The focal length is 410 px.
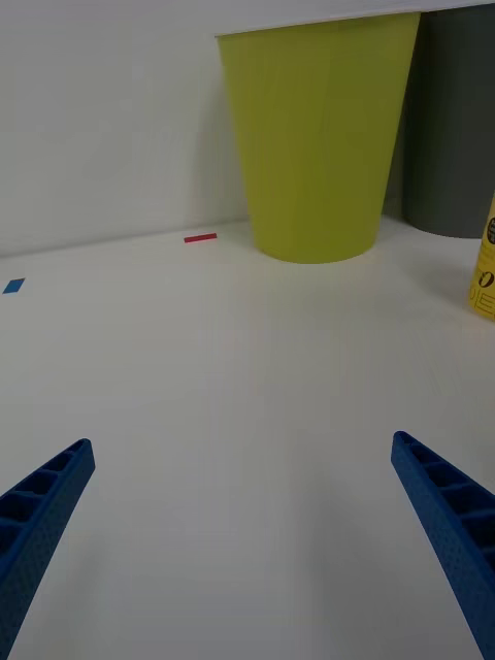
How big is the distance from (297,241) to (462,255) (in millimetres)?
189

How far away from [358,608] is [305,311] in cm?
26.1

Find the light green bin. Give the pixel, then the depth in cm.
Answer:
(314, 143), 39.0 cm

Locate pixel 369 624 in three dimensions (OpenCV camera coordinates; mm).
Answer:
(53, 126, 173)

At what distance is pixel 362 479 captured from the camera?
23.4 centimetres

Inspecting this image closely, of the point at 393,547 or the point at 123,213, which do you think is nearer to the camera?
the point at 393,547

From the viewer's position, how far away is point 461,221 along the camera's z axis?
1.585ft

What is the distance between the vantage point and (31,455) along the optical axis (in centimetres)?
27.9

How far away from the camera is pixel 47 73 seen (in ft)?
1.556

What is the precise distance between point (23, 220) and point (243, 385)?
45.0 cm

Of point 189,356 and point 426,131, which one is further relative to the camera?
point 426,131

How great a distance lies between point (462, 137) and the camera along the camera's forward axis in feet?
1.419

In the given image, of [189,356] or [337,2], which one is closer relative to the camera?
[189,356]

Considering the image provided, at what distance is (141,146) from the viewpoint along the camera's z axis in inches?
21.07

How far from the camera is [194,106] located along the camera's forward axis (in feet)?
1.689

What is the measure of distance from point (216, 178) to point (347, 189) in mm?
222

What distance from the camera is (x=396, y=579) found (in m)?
0.187

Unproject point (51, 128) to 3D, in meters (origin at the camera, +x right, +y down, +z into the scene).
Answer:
(-0.247, -0.258, 0.509)
